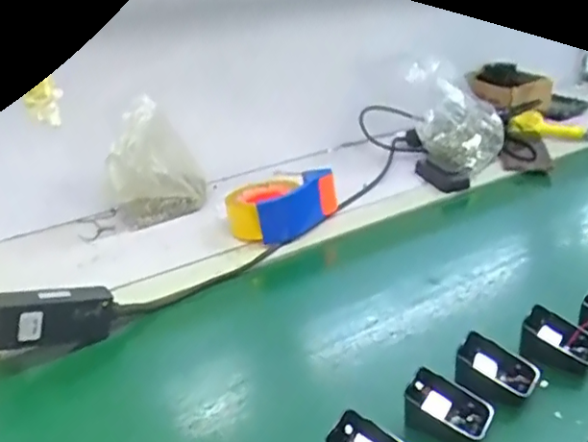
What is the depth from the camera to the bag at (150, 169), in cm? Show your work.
Edge pixels: (139, 97), (182, 216)
Actual span across the line of sight ≈ 18.3 cm
Span in pixels = √((182 - 139)² + (216 - 97)²) = 127 px
Focal length ≈ 590 px
Depth = focal length · actual span / span in pixels = 590 · 18.3 / 127 = 85.0 cm
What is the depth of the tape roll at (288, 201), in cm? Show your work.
Edge pixels: (229, 223), (336, 194)
Actual span across the line of sight ≈ 15.7 cm
Span in pixels = √((336 - 229)² + (223 - 194)²) = 111 px
Depth = focal length · actual span / span in pixels = 590 · 15.7 / 111 = 83.5 cm
